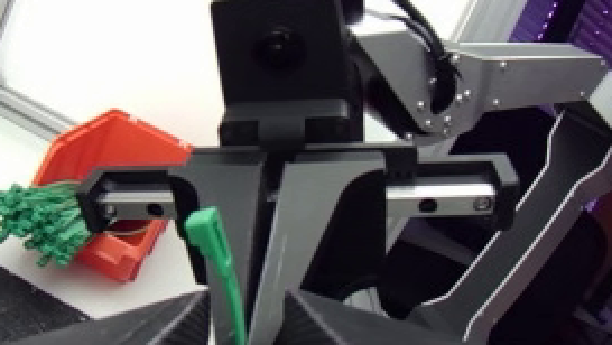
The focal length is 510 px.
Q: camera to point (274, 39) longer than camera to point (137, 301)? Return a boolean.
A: False
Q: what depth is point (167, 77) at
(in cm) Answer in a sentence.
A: In this image, the depth of point (167, 77) is roughly 76.7 centimeters.
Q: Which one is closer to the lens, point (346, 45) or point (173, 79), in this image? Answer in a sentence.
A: Point (346, 45) and point (173, 79) differ in depth, and the closer of them is point (346, 45).
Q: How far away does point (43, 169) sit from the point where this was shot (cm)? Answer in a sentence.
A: Point (43, 169) appears at a camera distance of 48.0 centimeters.
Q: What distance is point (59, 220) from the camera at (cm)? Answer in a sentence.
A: The distance from the camera to point (59, 220) is 43.0 centimeters.
